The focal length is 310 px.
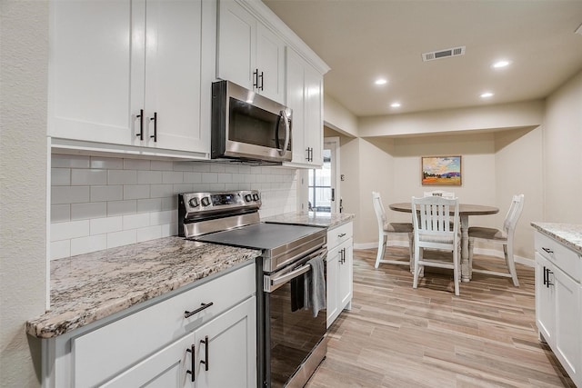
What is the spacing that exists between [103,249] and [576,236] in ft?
8.34

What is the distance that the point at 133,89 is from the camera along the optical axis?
4.10 feet

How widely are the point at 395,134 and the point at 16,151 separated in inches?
210

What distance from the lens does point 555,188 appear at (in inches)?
155

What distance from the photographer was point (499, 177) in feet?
16.8

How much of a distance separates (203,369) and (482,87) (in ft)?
14.1

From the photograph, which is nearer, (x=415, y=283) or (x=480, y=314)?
(x=480, y=314)

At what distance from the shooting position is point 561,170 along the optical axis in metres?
3.73

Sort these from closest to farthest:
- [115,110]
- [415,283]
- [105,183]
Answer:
[115,110], [105,183], [415,283]

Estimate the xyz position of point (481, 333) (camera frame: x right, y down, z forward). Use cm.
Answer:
(157, 115, 255)

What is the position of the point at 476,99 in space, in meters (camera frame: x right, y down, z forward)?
(2.62, -1.33, 4.38)

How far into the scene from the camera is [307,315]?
6.06 feet

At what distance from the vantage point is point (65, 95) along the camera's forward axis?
3.35 feet

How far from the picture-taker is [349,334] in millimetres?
2516

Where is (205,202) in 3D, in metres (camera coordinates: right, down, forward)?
(-0.52, 0.05, 1.88)

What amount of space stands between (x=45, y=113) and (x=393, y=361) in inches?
92.6

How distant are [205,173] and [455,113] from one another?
4413 mm

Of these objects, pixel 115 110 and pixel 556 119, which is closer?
pixel 115 110

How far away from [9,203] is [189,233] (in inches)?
42.1

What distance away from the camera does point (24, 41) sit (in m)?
0.73

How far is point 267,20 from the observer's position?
6.90ft

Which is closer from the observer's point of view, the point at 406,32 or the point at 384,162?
the point at 406,32

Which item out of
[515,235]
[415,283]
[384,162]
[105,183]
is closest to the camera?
[105,183]
